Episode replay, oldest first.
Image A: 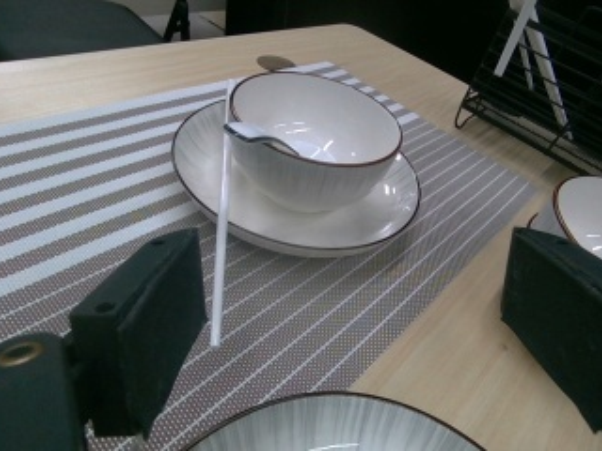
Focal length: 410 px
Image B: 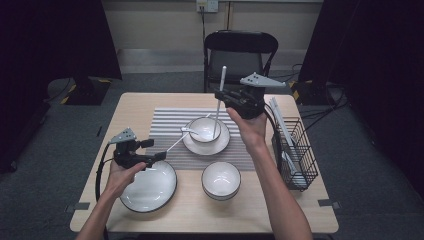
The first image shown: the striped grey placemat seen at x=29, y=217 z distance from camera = 248 millimetres.
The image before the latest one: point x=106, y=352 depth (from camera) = 62 millimetres.
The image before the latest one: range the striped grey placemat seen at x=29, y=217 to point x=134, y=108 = 146 millimetres.
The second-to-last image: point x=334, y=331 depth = 235 millimetres.
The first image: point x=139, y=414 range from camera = 65 millimetres.
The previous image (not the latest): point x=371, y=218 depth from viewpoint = 298 millimetres.
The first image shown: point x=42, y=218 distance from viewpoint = 250 millimetres.
